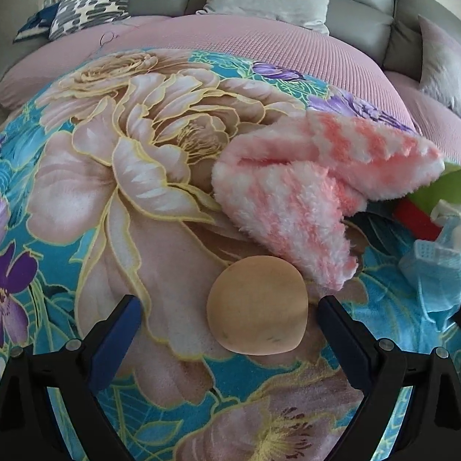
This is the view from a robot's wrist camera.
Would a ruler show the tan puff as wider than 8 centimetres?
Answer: No.
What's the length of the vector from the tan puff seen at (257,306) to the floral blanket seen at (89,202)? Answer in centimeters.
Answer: 12.4 centimetres.
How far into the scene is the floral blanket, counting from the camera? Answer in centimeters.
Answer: 13.1 centimetres.
